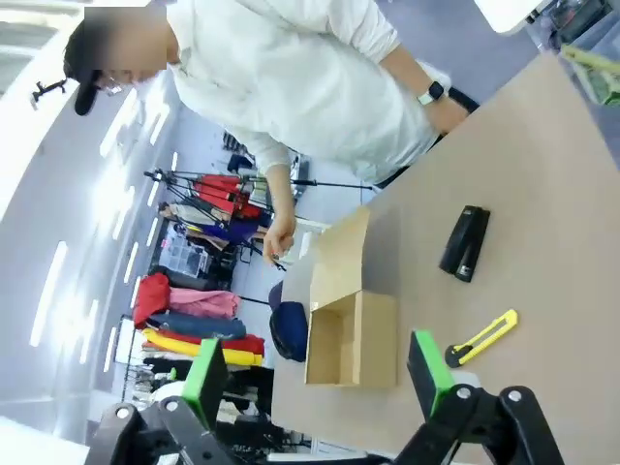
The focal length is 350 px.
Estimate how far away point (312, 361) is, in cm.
81.3
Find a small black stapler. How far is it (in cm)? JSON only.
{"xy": [463, 246], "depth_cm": 50.4}
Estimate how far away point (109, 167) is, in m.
4.155
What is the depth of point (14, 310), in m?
2.124
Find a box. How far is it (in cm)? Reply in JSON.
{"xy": [369, 356], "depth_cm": 63.2}
